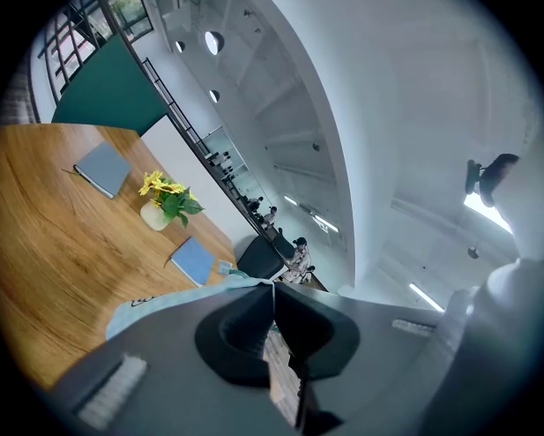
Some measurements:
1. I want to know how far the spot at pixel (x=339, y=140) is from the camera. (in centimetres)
114.6 centimetres or so.
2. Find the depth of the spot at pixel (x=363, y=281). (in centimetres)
339.2 centimetres.
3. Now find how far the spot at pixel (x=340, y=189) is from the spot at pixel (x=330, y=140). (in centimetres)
I'd say 67.5 centimetres.
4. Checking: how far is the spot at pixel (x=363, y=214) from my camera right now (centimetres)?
Maybe 191.6 centimetres.
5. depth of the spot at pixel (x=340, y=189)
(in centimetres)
I'd say 164.8 centimetres.
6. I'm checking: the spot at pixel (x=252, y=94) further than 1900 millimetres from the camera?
yes
